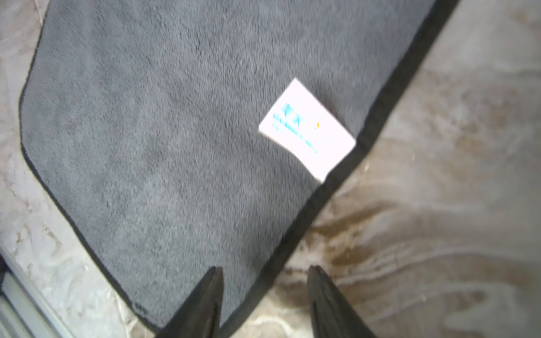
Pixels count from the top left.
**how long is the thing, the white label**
Approx. 48 millimeters.

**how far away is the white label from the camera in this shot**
Approx. 104 millimeters.

